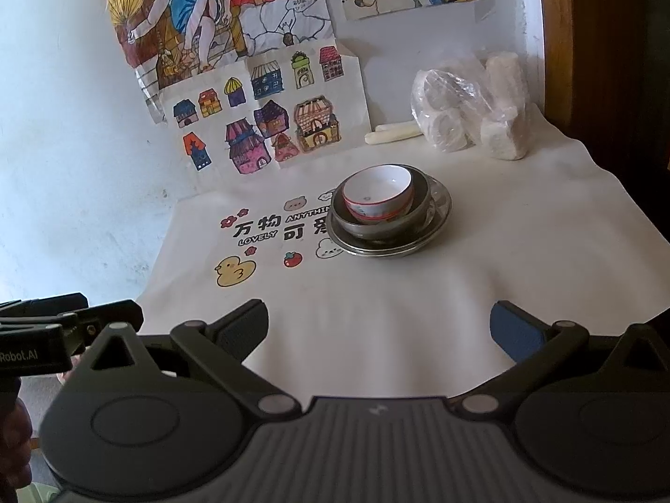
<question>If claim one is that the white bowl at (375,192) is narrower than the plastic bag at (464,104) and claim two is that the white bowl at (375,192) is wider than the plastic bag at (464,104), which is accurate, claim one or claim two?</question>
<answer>claim one</answer>
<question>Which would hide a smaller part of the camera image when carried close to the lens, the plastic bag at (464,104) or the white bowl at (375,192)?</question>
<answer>the white bowl</answer>
